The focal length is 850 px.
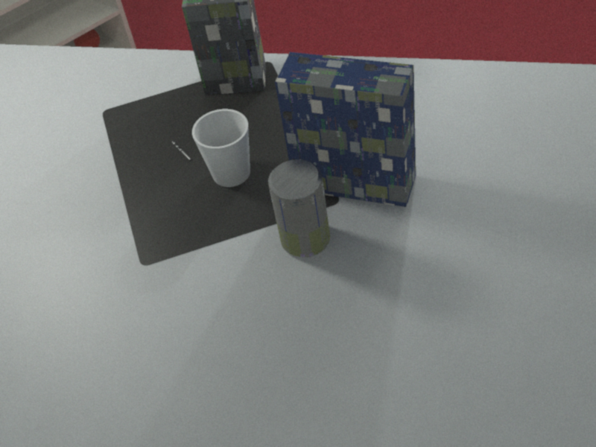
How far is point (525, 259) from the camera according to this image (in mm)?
1066

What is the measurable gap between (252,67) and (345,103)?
1.018ft

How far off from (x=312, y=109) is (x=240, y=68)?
28.4 centimetres

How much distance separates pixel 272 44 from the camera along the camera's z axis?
2.84 metres

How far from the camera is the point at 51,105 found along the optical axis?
1376 mm

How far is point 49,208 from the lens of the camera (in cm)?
122.4

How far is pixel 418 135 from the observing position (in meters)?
1.23

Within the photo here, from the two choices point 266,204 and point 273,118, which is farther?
point 273,118

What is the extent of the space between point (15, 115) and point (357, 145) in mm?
609

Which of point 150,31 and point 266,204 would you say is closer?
point 266,204

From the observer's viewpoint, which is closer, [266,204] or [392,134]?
[392,134]

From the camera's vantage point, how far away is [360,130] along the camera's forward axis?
1.06 meters

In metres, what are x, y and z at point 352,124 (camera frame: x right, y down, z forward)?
(0.068, -0.123, 1.057)

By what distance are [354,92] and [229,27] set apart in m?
0.31

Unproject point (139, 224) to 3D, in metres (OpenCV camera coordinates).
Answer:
(-0.220, 0.002, 1.182)

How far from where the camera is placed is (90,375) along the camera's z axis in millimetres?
1031

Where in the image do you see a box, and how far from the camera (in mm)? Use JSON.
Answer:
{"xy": [352, 124], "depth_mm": 1056}

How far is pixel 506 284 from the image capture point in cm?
104.4
